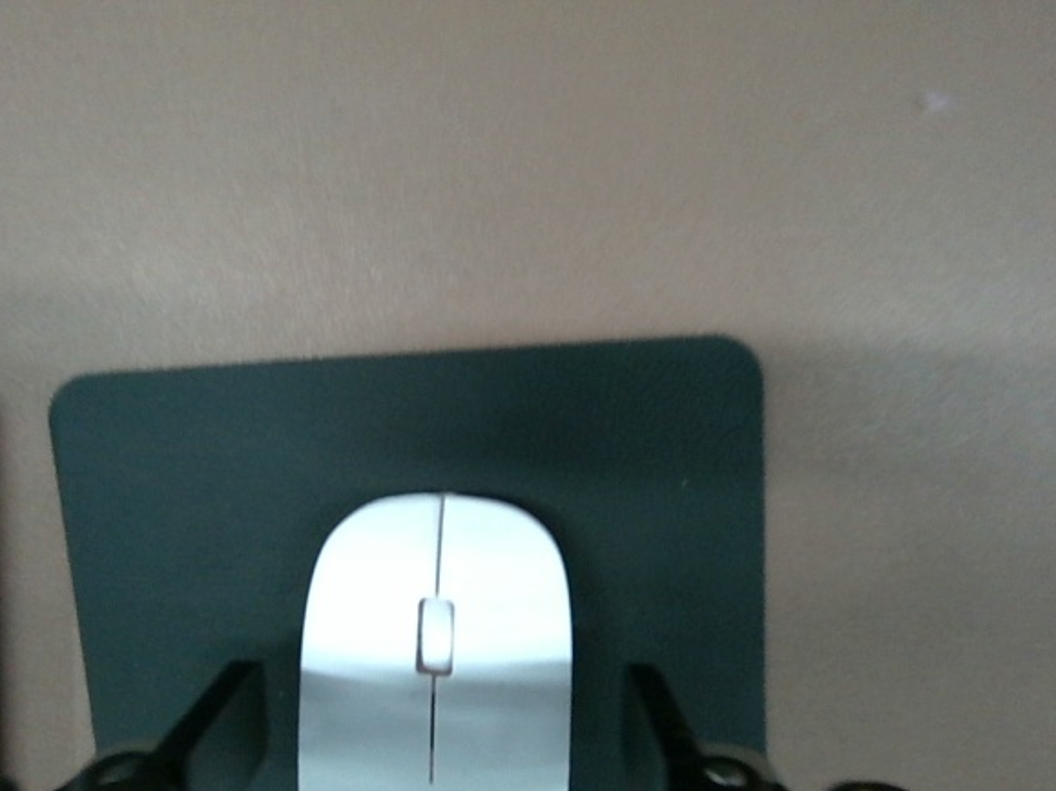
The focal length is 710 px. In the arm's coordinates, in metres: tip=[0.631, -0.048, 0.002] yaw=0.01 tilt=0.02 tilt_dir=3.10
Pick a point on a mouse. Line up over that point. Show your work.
Mouse: pixel (433, 684)
Going straight down, the gripper lands at: (442, 712)
Error right in the image ~ -0.001 m
Error up in the image ~ 0.014 m
Image right, in the arm's axes = (cos(yaw), sin(yaw)) = (cos(0.01), sin(0.01)) = (1.000, 0.010)
Image up, in the arm's axes = (-sin(yaw), cos(yaw)) = (-0.010, 1.000)
Move = error right * image right + error up * image up = -0.001 * (1.000, 0.010) + 0.014 * (-0.010, 1.000) = (-0.001, 0.014) m
Target = tip + move = (0.631, -0.048) + (-0.001, 0.014) = (0.630, -0.034) m
Distance to move = sqrt((-0.001)**2 + 0.014**2) = 0.014 m
Already lined up (within 0.02 m)? 0.014 < 0.02, so yes
